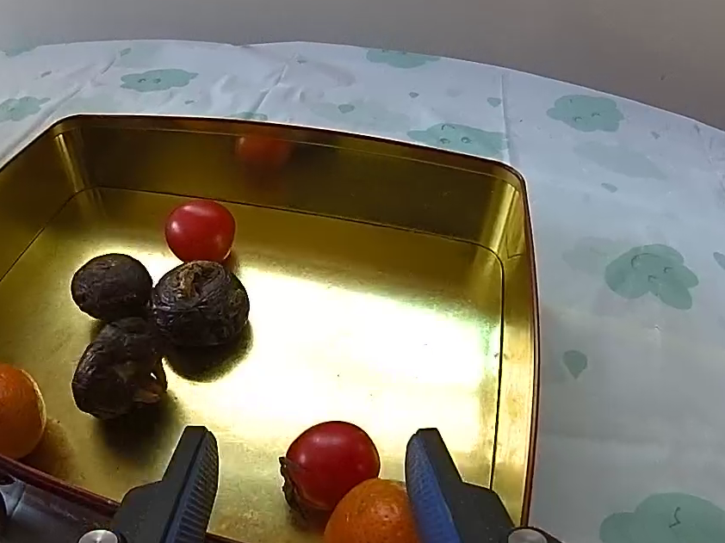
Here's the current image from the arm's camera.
Putting the orange at (373, 535) and the dark fruit at (201, 306) in a lunchbox without changing their sideways order in the image, on which side does the orange at (373, 535) end up: left or right?
Options: right | left
right
First claim: the small red tomato at (201, 229) is closer to the camera than the orange at (373, 535). Second claim: the orange at (373, 535) is closer to the camera than the small red tomato at (201, 229). Which should be accepted, the first claim or the second claim?
Options: the first claim | the second claim
the second claim
Which side of the photo, bottom or top, should a crop start from so that the small red tomato at (201, 229) disappears before the orange at (373, 535)?
Options: bottom | top
top
If a waterline drawn on the image rose steadily from its bottom edge, which of the dark fruit at (201, 306) or the orange at (373, 535) would it reach last?
Options: the orange | the dark fruit
the dark fruit
To set a cup at the far right of the pair in the image, next to which object should it go, the orange at (373, 535) or the dark fruit at (201, 306)?
Options: the orange | the dark fruit
the orange
